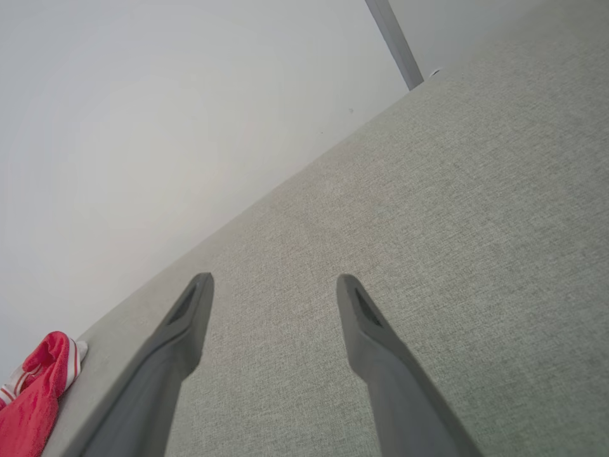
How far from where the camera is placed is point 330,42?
546mm

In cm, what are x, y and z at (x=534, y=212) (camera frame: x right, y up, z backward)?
(13.1, 0.9, -19.1)

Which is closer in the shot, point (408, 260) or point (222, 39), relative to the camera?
point (408, 260)

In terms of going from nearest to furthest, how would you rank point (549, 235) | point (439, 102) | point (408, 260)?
point (549, 235) → point (408, 260) → point (439, 102)

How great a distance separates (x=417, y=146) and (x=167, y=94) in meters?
0.475

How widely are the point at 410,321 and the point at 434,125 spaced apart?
0.652ft

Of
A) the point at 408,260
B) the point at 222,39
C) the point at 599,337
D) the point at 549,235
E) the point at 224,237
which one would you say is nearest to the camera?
the point at 599,337

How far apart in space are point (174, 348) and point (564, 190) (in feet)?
0.718

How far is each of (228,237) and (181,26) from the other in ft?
1.246

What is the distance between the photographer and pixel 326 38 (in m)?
0.542

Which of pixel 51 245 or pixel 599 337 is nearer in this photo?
pixel 599 337

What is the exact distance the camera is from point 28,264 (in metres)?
0.699

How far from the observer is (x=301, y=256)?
287mm

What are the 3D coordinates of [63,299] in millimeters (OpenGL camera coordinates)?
(-644, -190, -768)

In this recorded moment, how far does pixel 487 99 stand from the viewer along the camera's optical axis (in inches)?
11.30

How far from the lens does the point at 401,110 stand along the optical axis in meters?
0.372

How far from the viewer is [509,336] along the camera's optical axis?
159 millimetres

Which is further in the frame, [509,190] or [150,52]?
[150,52]

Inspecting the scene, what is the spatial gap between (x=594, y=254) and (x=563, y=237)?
0.016 metres

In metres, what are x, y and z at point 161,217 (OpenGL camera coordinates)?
(-0.325, 0.025, -0.685)

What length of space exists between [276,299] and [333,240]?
70 millimetres

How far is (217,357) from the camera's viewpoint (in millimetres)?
266

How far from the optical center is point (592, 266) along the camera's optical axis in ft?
0.515
